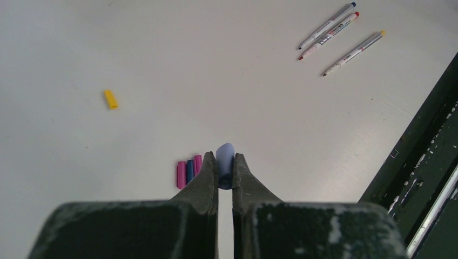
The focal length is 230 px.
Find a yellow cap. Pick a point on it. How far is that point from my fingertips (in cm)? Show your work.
Where the fingertips would meet: pixel (227, 158), depth ≈ 14.9 cm
Yellow cap: pixel (110, 99), depth ≈ 36.3 cm
Forward = object depth − fingertip depth = 36.3 − 14.9 = 21.4 cm
Right of the fingertips ≈ -18.7 cm
Down from the fingertips ≈ -6.7 cm
Total distance = √(forward² + right² + down²) = √(21.4² + (-18.7)² + (-6.7)²) = 29.2 cm
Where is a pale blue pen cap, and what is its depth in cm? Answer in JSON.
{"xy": [225, 156], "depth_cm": 13.1}
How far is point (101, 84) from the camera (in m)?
0.375
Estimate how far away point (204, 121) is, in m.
0.365
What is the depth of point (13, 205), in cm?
34.0
